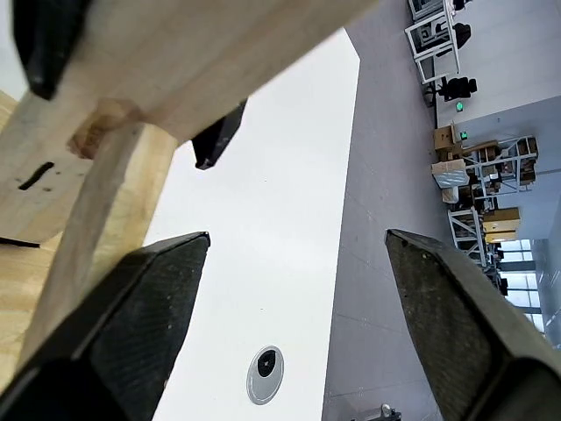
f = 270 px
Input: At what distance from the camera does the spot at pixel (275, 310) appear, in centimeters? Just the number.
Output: 32.1
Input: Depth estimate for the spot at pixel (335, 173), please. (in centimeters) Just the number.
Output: 48.6
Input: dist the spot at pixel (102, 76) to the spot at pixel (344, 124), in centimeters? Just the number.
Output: 53.2
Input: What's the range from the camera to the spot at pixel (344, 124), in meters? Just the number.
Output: 0.545
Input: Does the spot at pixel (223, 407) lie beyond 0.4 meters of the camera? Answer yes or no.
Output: No
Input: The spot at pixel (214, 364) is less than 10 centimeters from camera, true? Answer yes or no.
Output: No
